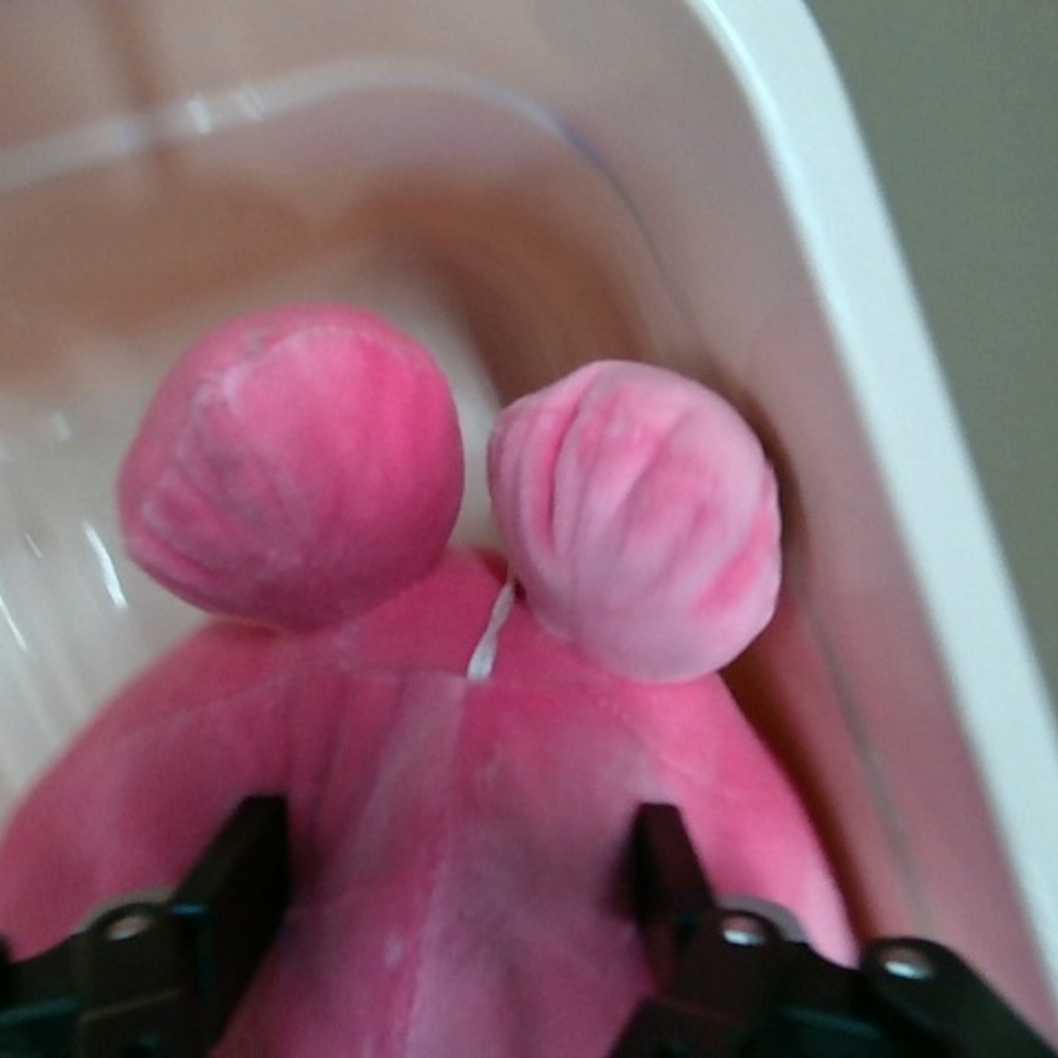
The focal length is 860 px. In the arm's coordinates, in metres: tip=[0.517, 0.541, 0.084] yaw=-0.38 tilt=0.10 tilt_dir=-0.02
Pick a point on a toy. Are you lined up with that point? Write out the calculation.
Toy: pixel (474, 728)
Going straight down, the gripper lands at: (467, 842)
Gap right in the image ≈ 0.002 m
Gap up in the image ≈ 0.025 m
Image right, in the arm's axes = (cos(yaw), sin(yaw)) = (cos(-0.38), sin(-0.38)) = (0.929, -0.371)
Image up, in the arm's axes = (-sin(yaw), cos(yaw)) = (0.371, 0.929)
Move = gap right · image right + gap up · image up = 0.002 · (0.929, -0.371) + 0.025 · (0.371, 0.929) = (0.011, 0.022) m
New position = tip + move = (0.517, 0.541) + (0.011, 0.022) = (0.528, 0.563) m
Distance to move = √(0.011² + 0.022²) = 0.025 m
Lined up (within 0.02 m)? 0.025 ≥ 0.02, so no
